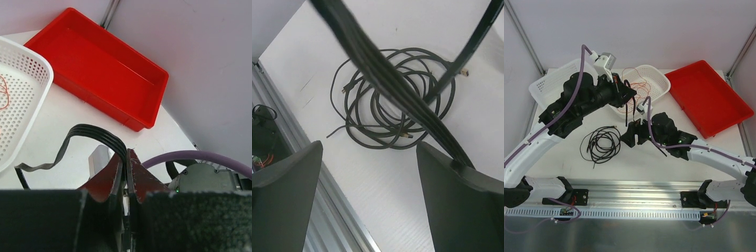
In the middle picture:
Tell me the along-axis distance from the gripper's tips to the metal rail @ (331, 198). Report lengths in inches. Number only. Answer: 2.1
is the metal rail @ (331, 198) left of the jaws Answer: yep
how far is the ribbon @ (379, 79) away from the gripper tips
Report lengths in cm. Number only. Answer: 8.0
